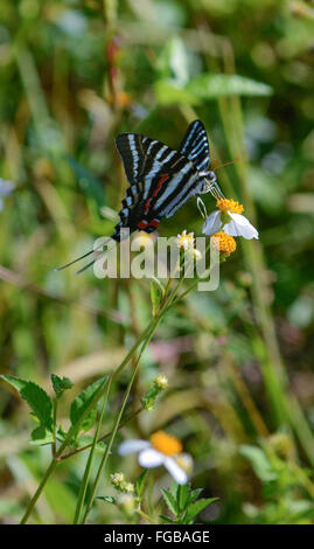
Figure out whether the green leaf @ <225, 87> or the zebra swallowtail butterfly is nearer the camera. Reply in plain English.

It looks like the zebra swallowtail butterfly is nearer.

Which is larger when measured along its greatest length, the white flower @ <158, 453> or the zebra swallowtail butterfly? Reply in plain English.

Larger one: the zebra swallowtail butterfly.

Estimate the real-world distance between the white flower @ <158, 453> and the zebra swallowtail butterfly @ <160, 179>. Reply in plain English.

9.8 centimetres

